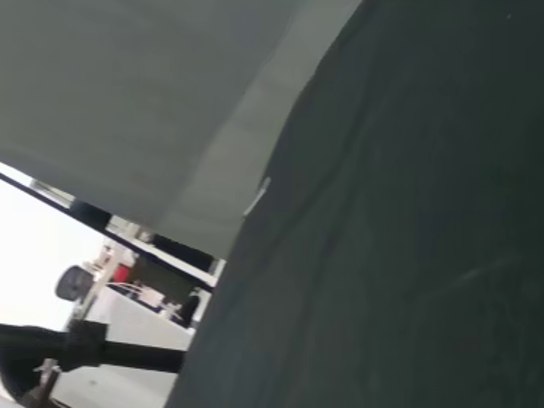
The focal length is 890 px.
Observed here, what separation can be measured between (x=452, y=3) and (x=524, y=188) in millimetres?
231

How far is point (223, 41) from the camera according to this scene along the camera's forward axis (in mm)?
1853

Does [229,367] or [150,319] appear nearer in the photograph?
[229,367]

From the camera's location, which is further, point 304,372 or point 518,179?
point 304,372

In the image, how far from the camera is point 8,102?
2119 millimetres

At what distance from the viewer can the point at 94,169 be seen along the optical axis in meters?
2.312

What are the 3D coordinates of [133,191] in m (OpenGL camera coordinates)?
(-0.373, 0.034, -2.382)

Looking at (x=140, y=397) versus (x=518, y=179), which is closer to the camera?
(x=518, y=179)

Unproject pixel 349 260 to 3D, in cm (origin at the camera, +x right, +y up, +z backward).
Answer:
(3.3, -2.4, -38.3)

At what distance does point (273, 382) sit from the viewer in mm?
391

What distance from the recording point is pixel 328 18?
174.1cm

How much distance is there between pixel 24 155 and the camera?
2.284 metres

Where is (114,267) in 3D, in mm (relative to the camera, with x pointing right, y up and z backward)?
(-1170, -473, -6545)

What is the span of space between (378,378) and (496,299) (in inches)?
2.34

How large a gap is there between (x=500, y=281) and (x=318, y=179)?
314mm

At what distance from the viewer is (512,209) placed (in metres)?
0.255

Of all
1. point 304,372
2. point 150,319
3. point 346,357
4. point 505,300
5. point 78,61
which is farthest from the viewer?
point 150,319

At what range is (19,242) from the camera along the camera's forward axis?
25.226 ft

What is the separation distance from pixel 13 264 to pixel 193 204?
5.649 meters

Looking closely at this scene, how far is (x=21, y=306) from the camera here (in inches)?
299.31

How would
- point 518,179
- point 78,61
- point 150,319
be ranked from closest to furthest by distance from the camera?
point 518,179, point 78,61, point 150,319

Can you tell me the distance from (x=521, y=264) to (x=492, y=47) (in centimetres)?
14.8

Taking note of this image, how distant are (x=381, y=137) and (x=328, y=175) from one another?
0.076m
